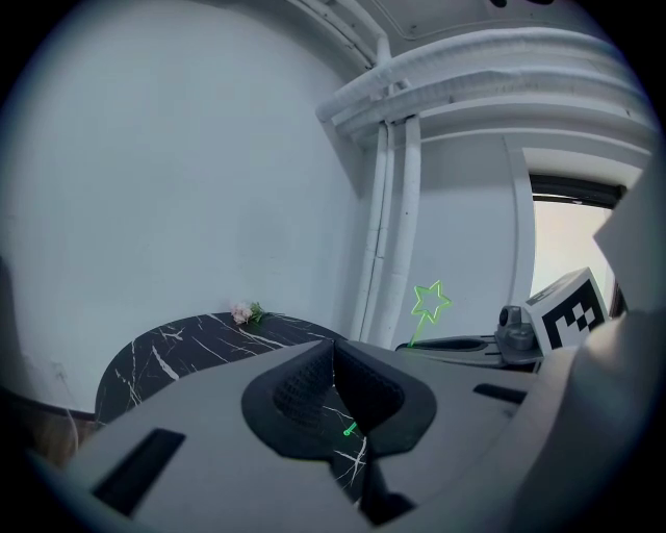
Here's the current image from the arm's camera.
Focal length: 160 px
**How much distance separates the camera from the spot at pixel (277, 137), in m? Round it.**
0.74 m

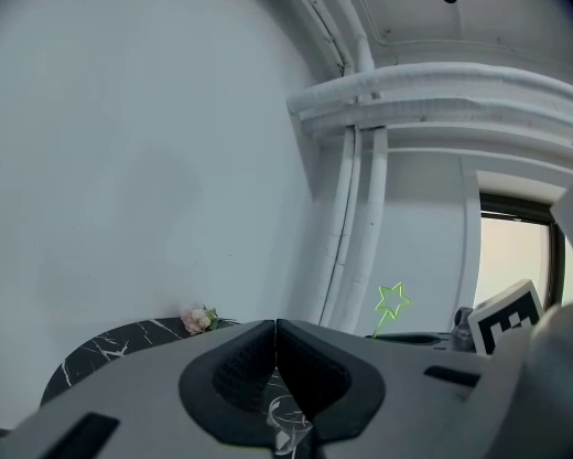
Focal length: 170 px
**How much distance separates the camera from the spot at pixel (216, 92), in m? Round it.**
0.62 m

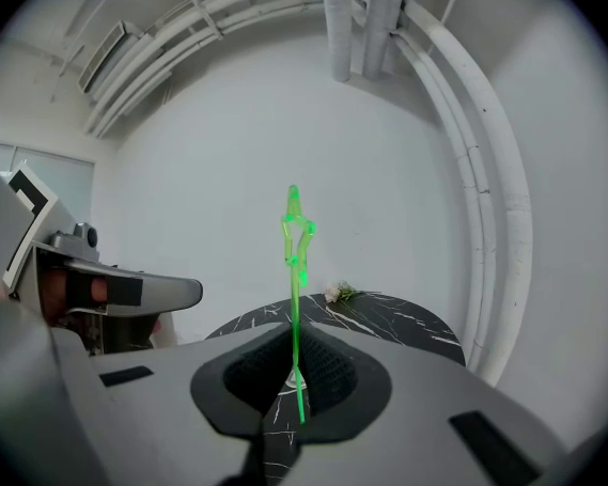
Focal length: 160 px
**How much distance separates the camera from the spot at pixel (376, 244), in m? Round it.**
0.86 m

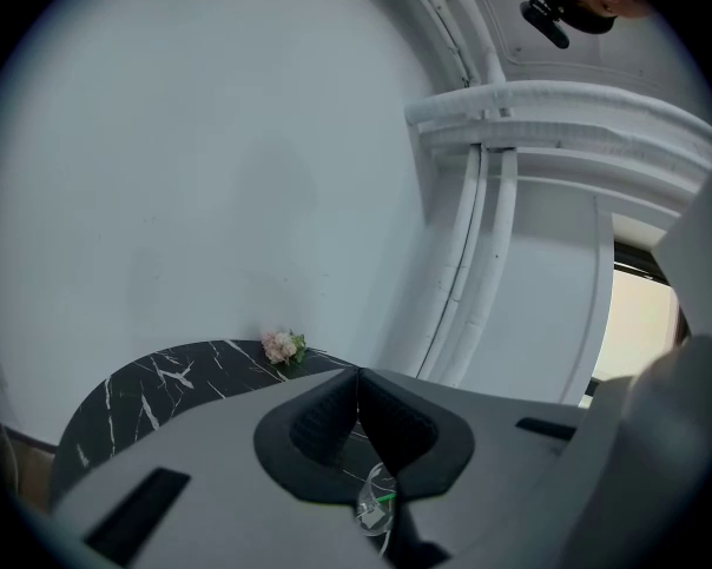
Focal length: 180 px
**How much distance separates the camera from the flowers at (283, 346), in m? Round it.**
0.52 m

